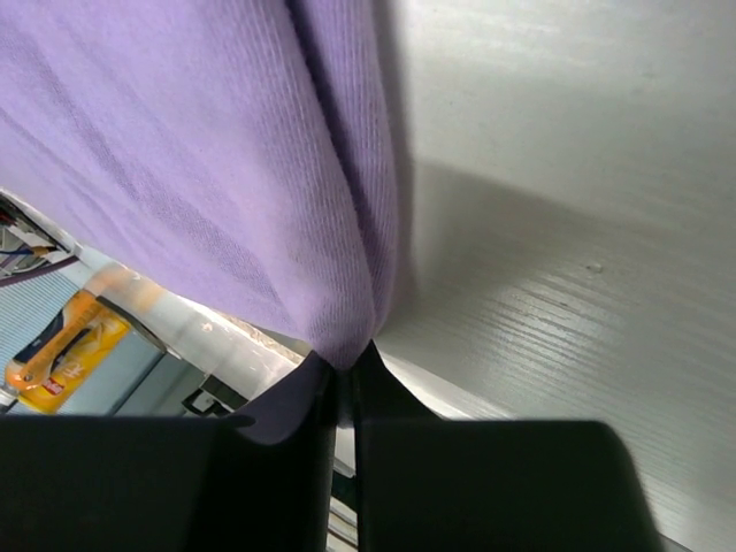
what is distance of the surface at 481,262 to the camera Approximately 8.0 centimeters
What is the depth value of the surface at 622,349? Approximately 7.7 centimeters
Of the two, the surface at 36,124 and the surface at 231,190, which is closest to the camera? The surface at 231,190
